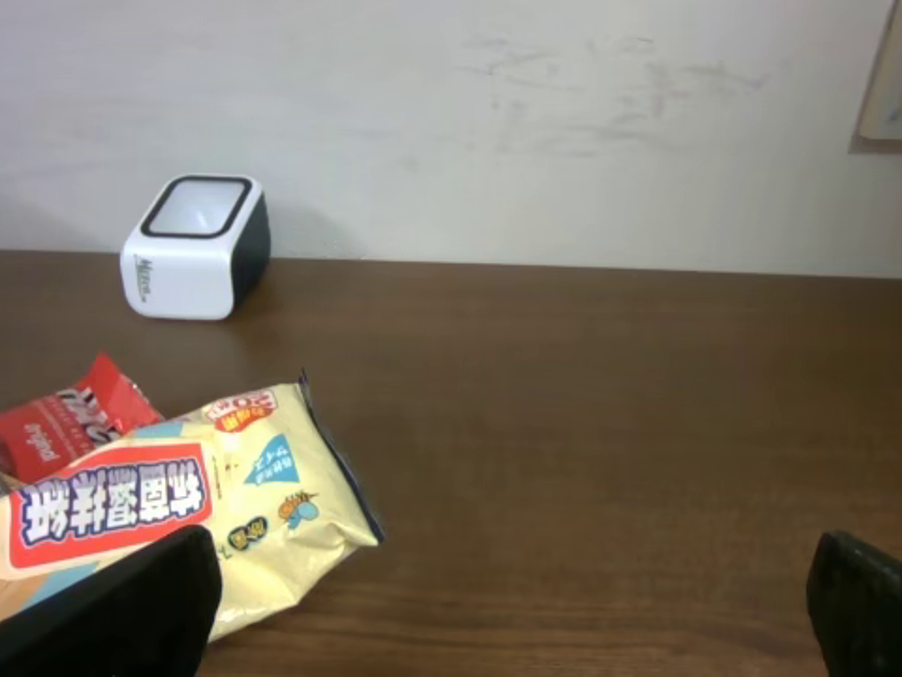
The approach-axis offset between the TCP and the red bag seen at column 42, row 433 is 19.4cm.
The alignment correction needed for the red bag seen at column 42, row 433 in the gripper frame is 24.8cm to the left and 10.8cm down.
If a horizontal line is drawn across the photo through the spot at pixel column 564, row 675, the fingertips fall above it.
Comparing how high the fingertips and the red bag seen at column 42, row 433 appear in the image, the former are lower.
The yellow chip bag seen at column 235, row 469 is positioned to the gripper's left.
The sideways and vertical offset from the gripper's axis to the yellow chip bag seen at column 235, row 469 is 13.3cm to the left and 10.7cm down.
